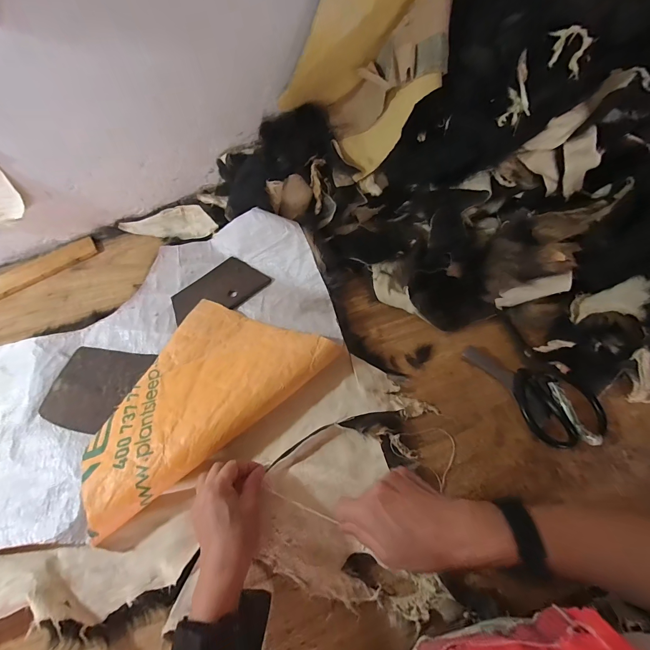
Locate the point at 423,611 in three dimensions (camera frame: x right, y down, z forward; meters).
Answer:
(0.109, 0.316, 0.369)

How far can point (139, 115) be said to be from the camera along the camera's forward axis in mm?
543

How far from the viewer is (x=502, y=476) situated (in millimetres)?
432

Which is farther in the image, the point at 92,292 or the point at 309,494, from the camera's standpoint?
the point at 92,292

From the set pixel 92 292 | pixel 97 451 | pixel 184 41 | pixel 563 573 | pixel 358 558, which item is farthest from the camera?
pixel 92 292

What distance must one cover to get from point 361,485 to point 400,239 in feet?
1.305

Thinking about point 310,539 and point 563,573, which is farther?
point 310,539

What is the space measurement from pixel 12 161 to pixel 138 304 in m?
0.272

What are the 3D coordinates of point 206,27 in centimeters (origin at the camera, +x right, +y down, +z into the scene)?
(-17.5, -43.8, 49.2)

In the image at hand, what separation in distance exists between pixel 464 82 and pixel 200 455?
0.614 metres

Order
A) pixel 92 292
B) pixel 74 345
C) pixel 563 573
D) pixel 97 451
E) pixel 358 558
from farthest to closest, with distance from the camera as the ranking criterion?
pixel 92 292
pixel 74 345
pixel 97 451
pixel 358 558
pixel 563 573

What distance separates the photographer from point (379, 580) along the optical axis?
1.280 ft

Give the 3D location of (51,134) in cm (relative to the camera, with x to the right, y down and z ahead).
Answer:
(-41.1, -28.7, 50.3)

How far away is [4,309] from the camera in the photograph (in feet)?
1.996

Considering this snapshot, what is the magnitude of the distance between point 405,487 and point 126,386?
43.3 centimetres

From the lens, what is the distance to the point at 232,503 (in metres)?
0.365

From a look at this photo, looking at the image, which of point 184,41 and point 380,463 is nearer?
point 380,463

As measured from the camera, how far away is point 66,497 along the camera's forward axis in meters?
0.430

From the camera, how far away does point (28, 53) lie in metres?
0.429

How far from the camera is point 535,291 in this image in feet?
1.643

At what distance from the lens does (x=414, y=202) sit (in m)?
0.600

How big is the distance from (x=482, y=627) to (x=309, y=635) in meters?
0.190

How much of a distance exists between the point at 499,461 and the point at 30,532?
23.63 inches
